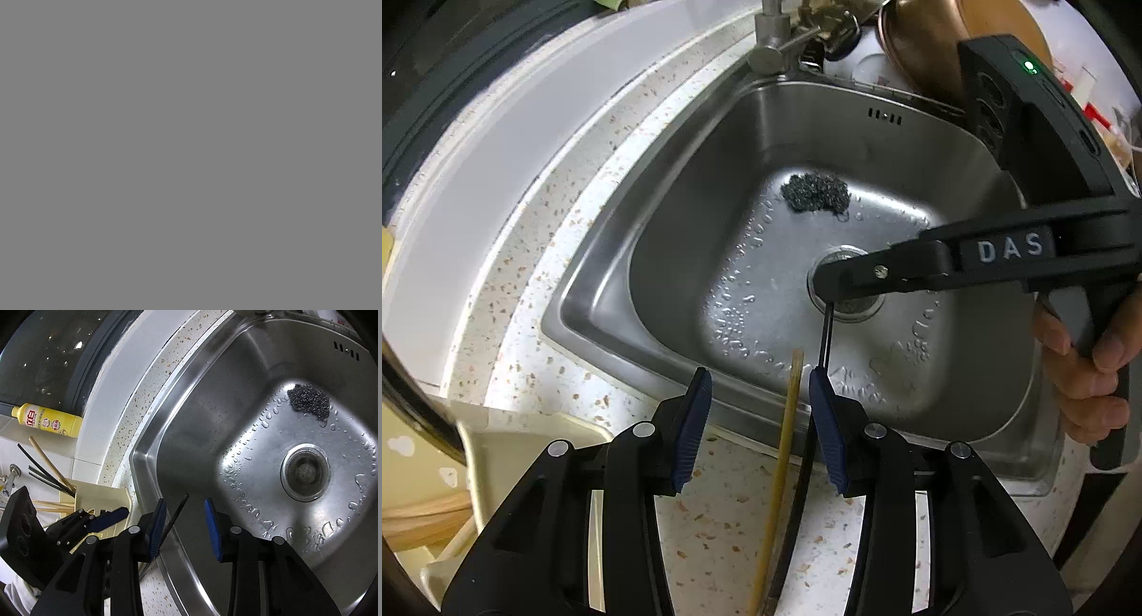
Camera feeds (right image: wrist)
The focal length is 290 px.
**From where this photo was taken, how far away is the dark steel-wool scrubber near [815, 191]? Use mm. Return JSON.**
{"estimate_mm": 410}

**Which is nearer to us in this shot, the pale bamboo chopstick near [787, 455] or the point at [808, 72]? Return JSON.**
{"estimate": "pale bamboo chopstick near [787, 455]"}

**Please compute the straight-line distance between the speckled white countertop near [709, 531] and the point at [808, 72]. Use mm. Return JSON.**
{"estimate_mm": 496}

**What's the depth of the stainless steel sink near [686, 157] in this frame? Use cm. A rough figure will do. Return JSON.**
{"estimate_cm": 25}

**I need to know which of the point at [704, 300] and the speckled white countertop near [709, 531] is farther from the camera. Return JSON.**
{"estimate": "point at [704, 300]"}

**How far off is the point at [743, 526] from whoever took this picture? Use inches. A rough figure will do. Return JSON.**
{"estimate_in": 5}

